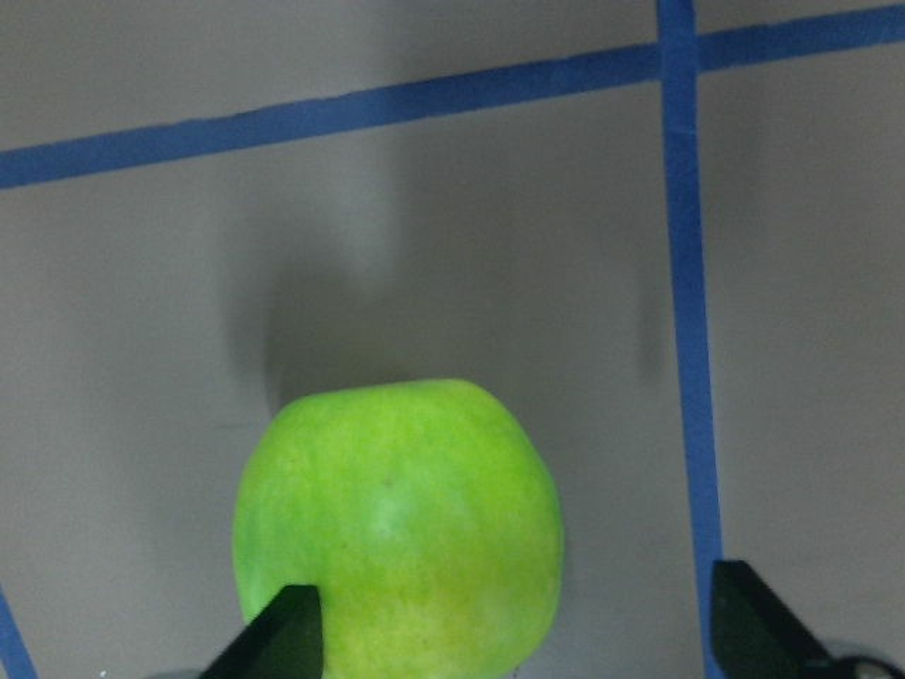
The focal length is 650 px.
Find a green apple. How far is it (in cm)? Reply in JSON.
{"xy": [403, 498], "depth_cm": 15.2}
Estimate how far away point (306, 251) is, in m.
0.182
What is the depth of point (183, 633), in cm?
21.4
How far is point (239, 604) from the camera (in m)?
0.212
